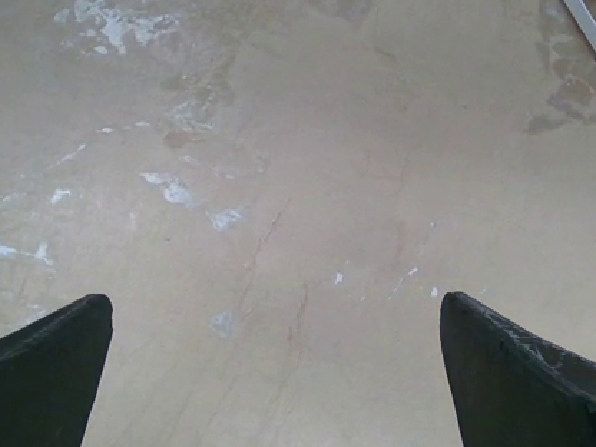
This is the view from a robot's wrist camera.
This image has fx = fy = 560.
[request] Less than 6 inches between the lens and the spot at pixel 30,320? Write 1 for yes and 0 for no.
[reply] 0
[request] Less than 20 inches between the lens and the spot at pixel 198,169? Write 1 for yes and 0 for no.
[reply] 1
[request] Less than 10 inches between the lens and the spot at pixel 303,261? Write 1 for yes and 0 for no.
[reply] 0
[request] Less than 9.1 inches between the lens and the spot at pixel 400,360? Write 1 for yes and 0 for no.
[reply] 0
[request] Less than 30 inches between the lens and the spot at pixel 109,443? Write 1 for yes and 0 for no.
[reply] 1
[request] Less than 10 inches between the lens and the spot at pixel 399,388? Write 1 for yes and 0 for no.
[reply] 0
